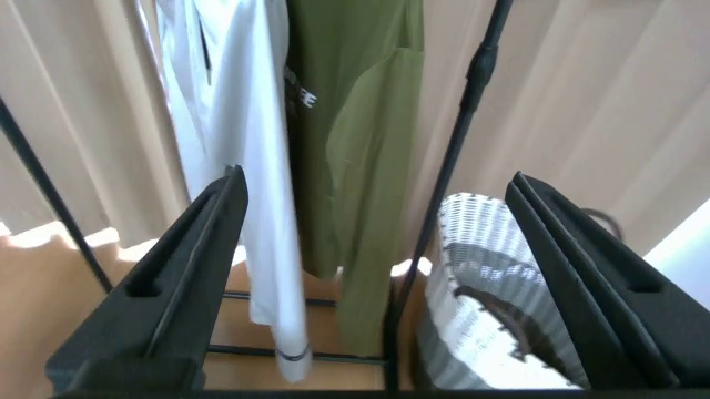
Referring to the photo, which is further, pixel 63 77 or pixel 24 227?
pixel 24 227

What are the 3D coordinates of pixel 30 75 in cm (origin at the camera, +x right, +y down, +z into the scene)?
(-67.6, -26.0, 74.1)

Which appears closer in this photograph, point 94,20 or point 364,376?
point 94,20

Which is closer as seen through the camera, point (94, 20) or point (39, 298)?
point (94, 20)

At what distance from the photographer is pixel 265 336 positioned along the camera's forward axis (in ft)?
3.251

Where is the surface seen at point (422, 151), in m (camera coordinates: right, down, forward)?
(0.170, -0.120, 0.890)

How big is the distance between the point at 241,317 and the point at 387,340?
41.7 cm

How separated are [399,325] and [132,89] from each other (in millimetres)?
881

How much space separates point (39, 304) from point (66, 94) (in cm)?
60.5

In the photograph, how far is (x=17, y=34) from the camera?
2.234 feet

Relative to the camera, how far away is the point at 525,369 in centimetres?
56.0

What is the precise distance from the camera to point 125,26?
2.210ft

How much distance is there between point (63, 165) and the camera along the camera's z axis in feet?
2.992

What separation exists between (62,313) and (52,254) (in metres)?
0.209

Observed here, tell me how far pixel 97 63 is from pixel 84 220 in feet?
1.868

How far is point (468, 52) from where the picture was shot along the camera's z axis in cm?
74.1

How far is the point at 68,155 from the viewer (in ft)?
2.939

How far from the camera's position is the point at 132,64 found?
2.388 ft

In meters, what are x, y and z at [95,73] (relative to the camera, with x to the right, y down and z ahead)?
(-0.524, -0.258, 0.723)

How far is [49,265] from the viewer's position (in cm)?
103.7

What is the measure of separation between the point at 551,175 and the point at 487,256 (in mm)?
265
